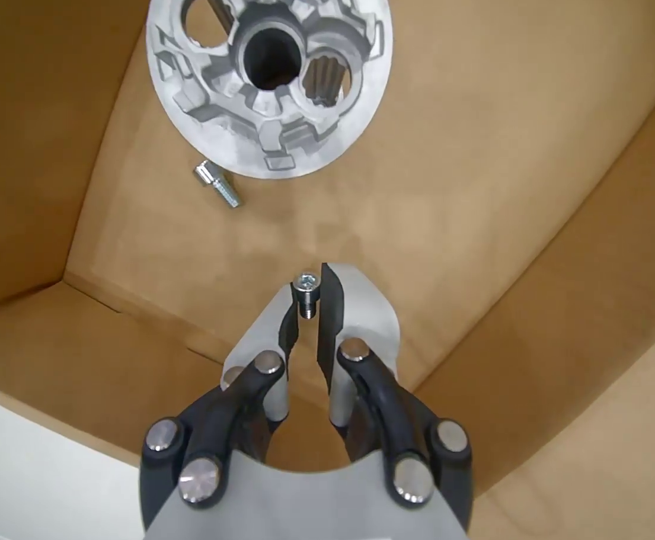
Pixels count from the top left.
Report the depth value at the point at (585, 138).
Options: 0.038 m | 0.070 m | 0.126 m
0.126 m
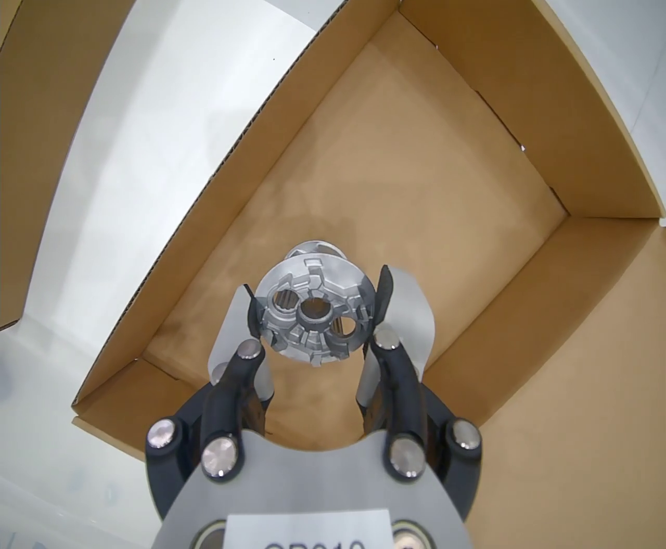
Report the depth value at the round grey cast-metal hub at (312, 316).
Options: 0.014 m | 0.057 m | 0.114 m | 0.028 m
0.114 m
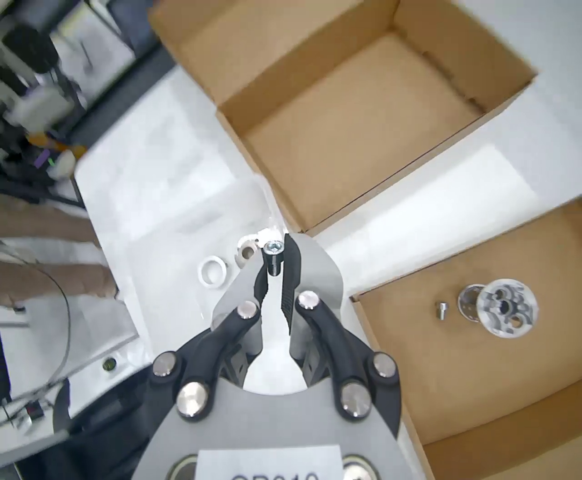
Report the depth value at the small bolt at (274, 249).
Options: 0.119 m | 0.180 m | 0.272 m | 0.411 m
0.119 m
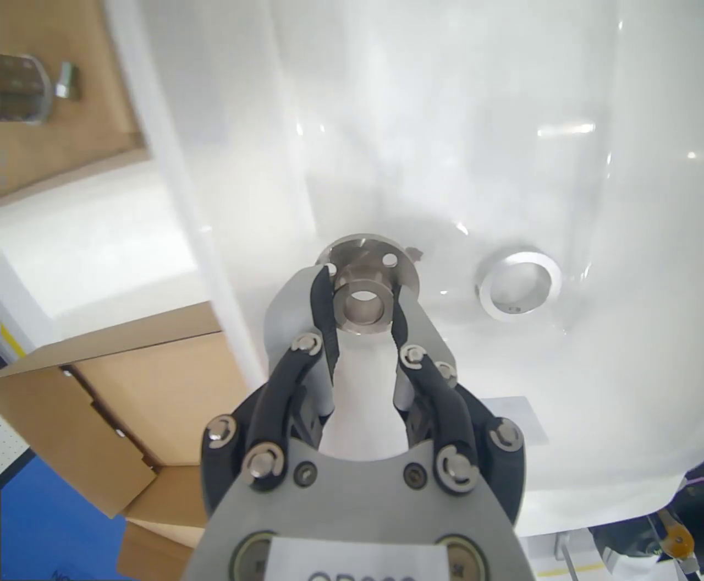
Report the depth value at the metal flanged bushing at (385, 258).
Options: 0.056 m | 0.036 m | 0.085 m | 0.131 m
0.131 m
